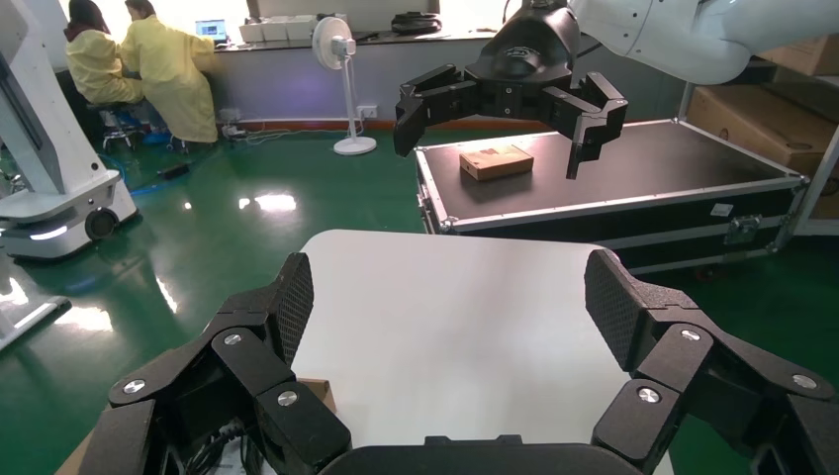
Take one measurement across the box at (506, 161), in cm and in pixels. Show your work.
Actual span ≈ 27.6 cm
Edges: (462, 168), (532, 157)
Span in pixels = sqrt((532 - 462)^2 + (168 - 157)^2) = 71 px
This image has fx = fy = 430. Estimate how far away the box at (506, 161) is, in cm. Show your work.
Depth = focal length * actual span / span in pixels = 430 * 27.6 / 71 = 167.2 cm
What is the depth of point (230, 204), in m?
2.715
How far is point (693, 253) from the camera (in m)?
1.668
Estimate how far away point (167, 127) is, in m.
3.648
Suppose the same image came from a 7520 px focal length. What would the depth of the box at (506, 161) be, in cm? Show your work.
Depth = focal length * actual span / span in pixels = 7520 * 27.6 / 71 = 2923.3 cm
